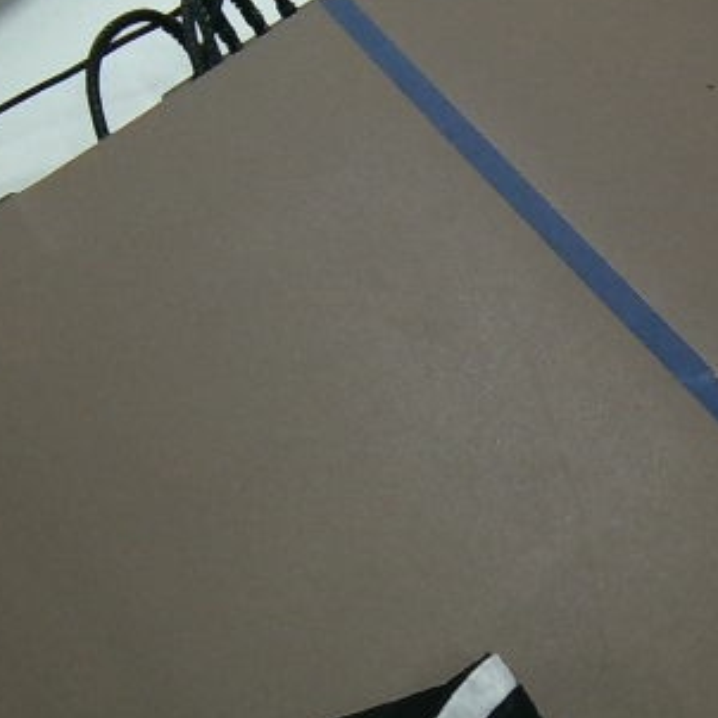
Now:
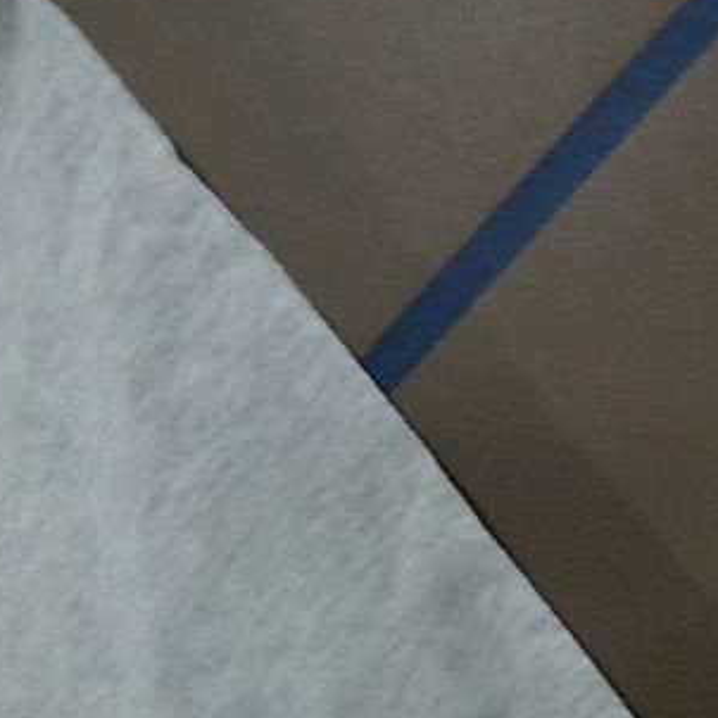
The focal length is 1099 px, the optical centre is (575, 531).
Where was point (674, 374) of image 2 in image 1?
out of view
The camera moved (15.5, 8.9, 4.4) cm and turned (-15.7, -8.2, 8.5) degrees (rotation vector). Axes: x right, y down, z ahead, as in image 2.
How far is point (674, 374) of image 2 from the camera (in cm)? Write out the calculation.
In image 1: out of view, so can't triangulate
Depth by eye ≈ 19.9 cm
